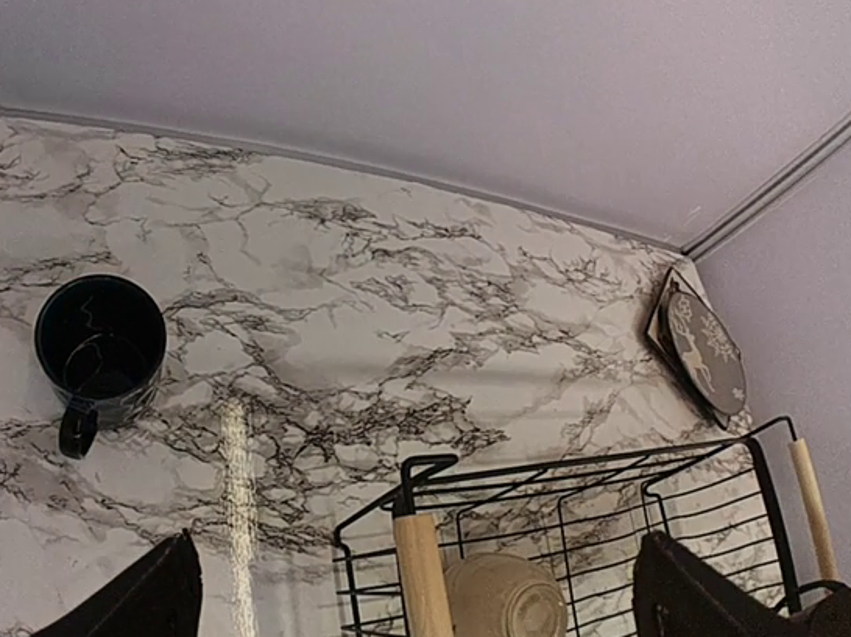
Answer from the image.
If the arm adds an item to the left end of the row formed by the mug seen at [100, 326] and the handle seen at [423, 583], which one does it go next to, the handle or the mug?
=> the mug
If I tell the robot to shift its gripper leftward in the camera frame, will that help it reach the mug?
=> yes
If pixels are streamed from the bottom row upward, does the mug arrive after the handle?
=> yes
